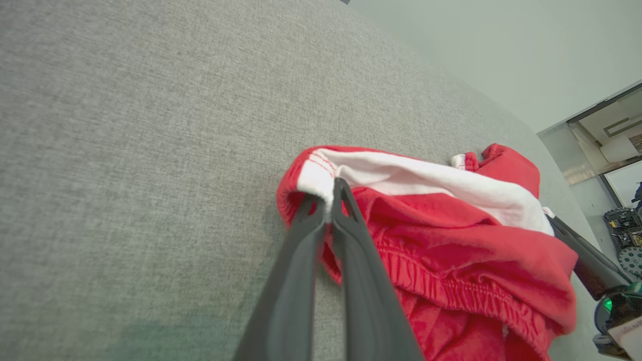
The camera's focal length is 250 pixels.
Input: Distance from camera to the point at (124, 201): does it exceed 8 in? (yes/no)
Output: no
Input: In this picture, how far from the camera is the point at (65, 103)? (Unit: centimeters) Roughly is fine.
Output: 9 cm
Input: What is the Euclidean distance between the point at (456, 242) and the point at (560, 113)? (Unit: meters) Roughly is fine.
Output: 1.15 m
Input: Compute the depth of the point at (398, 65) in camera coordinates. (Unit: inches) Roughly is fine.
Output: 11 in
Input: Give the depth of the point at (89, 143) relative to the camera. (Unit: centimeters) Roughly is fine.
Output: 9 cm
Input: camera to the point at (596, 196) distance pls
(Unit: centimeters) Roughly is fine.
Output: 240 cm
